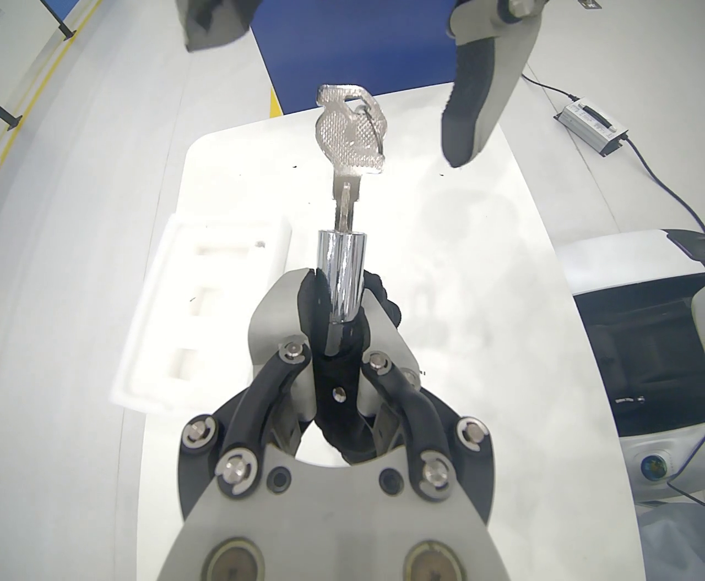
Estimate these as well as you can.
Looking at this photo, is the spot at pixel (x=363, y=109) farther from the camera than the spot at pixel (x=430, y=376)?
No

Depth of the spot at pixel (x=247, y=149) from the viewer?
Approx. 51.7cm

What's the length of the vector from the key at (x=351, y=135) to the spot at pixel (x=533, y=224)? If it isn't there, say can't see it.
Approx. 39.3cm

